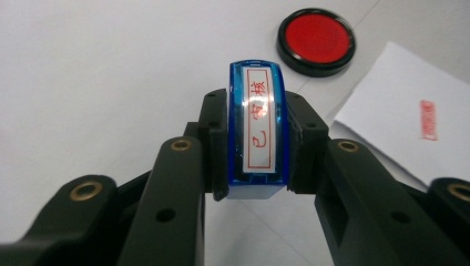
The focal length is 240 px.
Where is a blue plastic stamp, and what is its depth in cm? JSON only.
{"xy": [258, 126], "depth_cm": 9.7}
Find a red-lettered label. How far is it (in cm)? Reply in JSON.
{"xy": [428, 106], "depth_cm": 19.4}
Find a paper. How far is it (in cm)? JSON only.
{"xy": [405, 110], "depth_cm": 19.2}
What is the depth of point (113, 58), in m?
0.211
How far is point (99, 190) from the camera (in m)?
0.062
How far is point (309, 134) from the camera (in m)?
0.086
